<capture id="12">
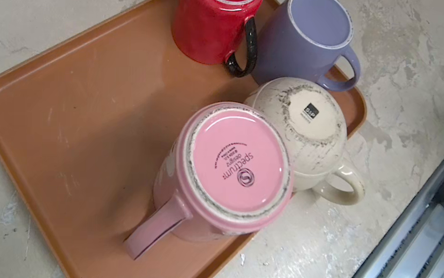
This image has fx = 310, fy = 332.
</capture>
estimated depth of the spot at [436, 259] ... 40cm
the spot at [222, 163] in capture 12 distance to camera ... 22cm
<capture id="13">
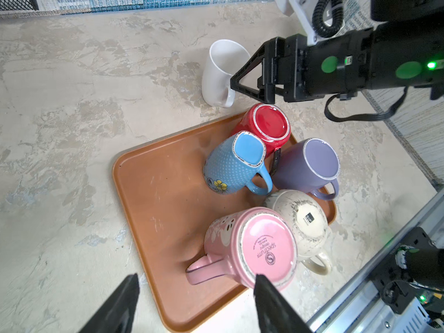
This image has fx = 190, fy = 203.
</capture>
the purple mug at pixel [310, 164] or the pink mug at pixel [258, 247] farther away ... the purple mug
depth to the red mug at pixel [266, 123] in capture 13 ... 33cm
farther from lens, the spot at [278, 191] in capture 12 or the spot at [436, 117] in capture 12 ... the spot at [436, 117] in capture 12
